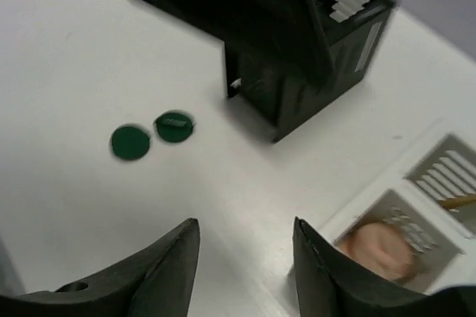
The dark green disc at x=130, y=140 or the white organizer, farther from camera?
The dark green disc.
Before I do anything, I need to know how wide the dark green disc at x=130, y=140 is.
About 2.0 inches.
